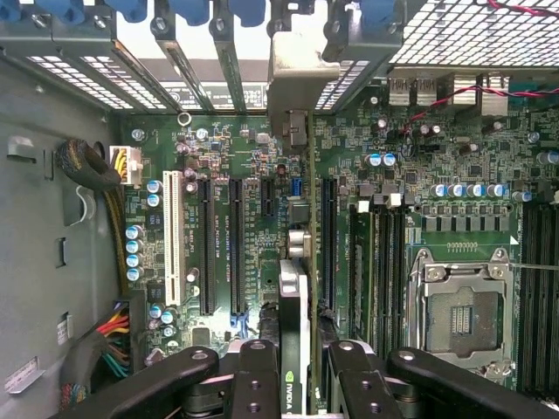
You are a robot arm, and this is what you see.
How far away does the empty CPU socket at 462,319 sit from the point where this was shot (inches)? 9.5
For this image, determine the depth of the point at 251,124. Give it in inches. 9.0
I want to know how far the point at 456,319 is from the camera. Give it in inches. 9.5
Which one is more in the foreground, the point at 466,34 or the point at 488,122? point at 466,34
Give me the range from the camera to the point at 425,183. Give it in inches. 9.3
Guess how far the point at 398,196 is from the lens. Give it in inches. 8.5
